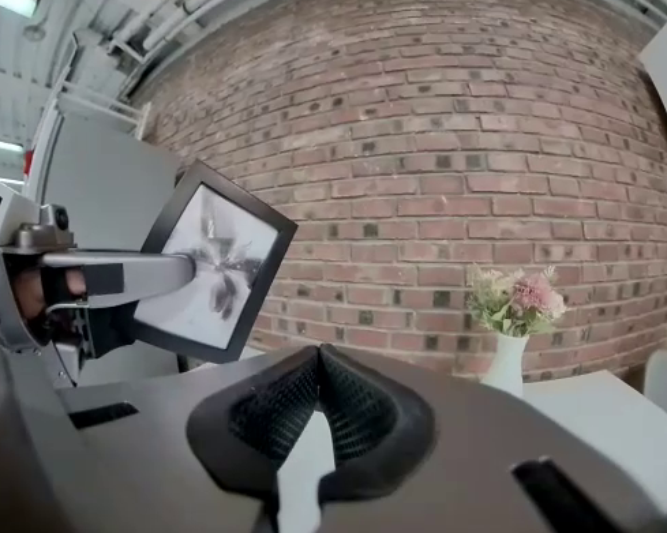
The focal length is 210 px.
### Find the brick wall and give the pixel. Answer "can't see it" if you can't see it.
453,136

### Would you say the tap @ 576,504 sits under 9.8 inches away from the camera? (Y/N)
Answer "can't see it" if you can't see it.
can't see it

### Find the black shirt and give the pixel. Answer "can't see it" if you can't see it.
can't see it

